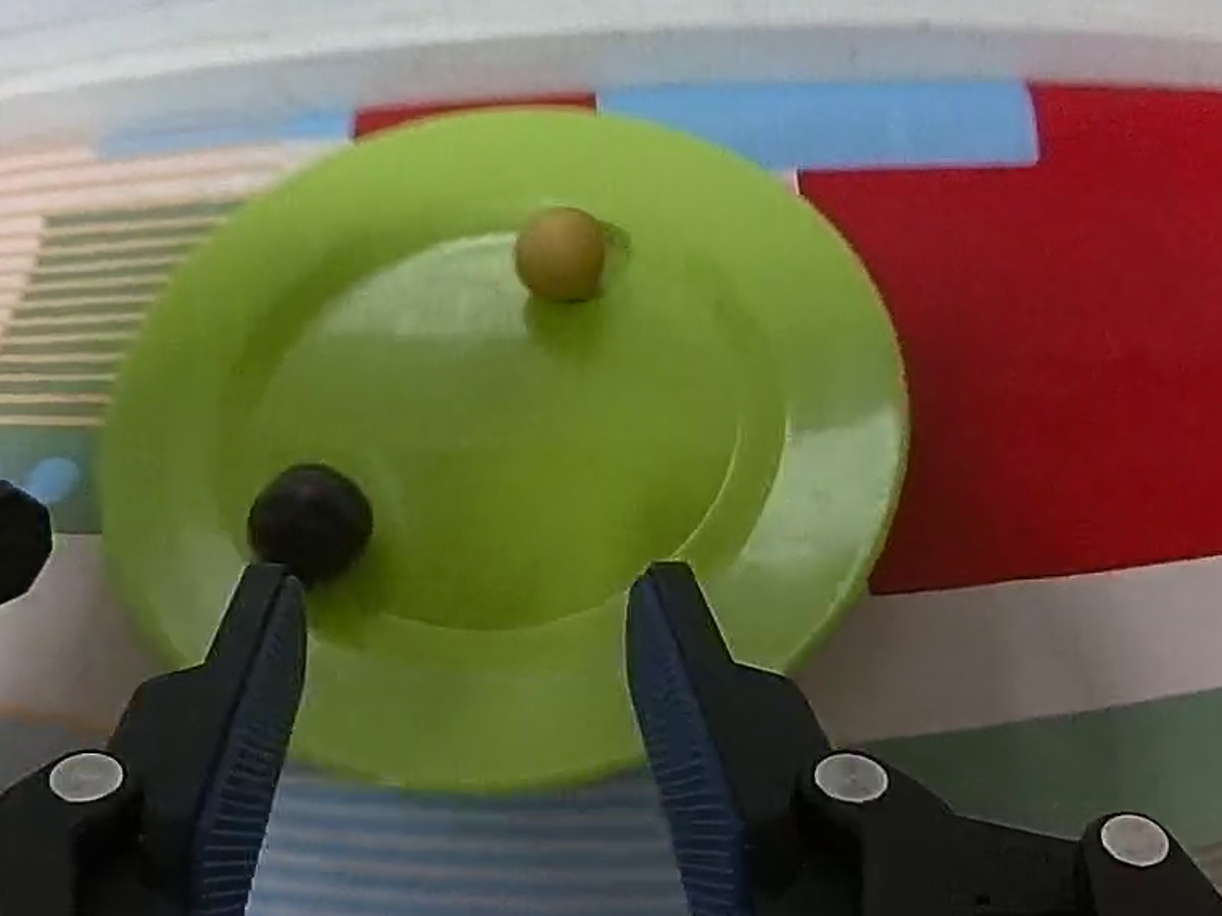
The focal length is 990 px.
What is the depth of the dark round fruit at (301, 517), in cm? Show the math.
True size: about 2.8 cm
Opposite edges: (260, 493), (362, 552)
Apparent size = sqrt((362 - 260)^2 + (552 - 493)^2) = 118 px
Distance from the camera = focal length * true size / apparent size = 990 * 2.8 / 118 = 23.5 cm
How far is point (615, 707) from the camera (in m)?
0.20
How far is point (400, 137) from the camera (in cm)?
32.8
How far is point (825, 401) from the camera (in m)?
0.24
